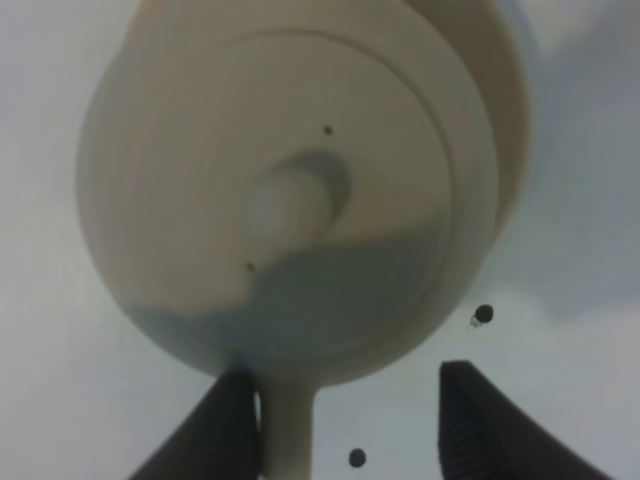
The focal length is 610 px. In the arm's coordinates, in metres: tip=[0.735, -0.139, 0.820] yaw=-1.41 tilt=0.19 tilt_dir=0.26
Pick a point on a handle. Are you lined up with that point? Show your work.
Handle: pixel (288, 432)
Spot straight below the gripper: (327, 298)
Offset right in the image ≈ -0.009 m
Offset up in the image ≈ -0.007 m
Image right, in the arm's axes = (cos(yaw), sin(yaw)) = (cos(-1.41), sin(-1.41)) = (0.160, -0.987)
Image up, in the arm's axes = (-sin(yaw), cos(yaw)) = (0.987, 0.160)
Move = offset right × image right + offset up × image up = -0.009 × (0.160, -0.987) + (-0.007) × (0.987, 0.160) = (-0.008, 0.008) m
Goal = tip + move = (0.735, -0.139) + (-0.008, 0.008) = (0.727, -0.131) m
Length of the move = √((-0.008)² + 0.008²) = 0.011 m
Lined up (within 0.02 m)? 0.011 < 0.02, so yes
